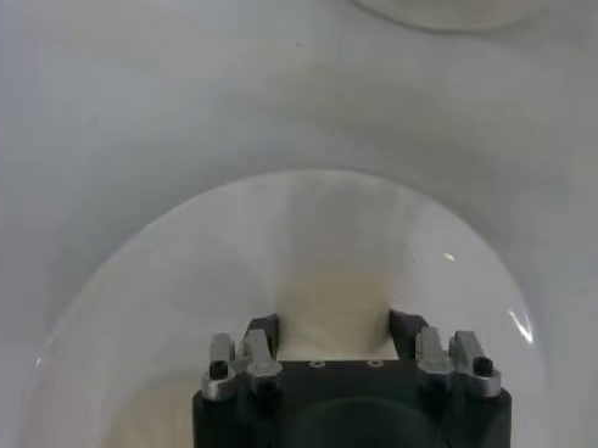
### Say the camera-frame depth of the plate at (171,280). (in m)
The plate at (171,280) sits about 0.218 metres away.

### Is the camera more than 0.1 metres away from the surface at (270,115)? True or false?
True

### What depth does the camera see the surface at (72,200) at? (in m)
Roughly 0.221 metres.

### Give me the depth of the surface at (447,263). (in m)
0.247 metres from the camera.

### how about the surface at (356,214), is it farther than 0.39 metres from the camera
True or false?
False

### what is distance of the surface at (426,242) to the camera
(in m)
Somewhere near 0.244 metres.

